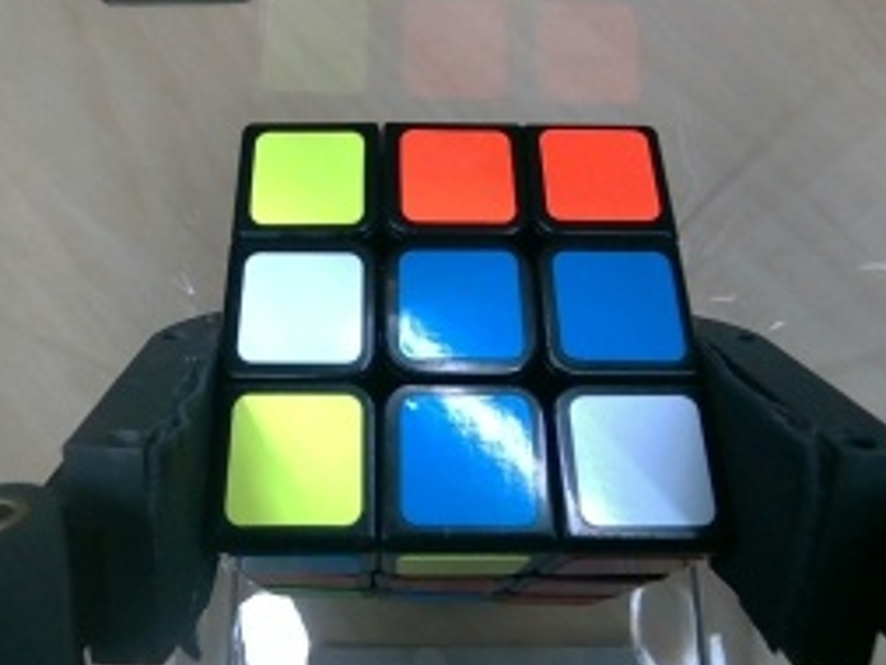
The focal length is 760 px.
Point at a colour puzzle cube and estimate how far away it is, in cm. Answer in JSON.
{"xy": [460, 327], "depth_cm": 9.1}
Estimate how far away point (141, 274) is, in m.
0.184
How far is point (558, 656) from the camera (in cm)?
16.1
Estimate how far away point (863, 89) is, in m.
0.188
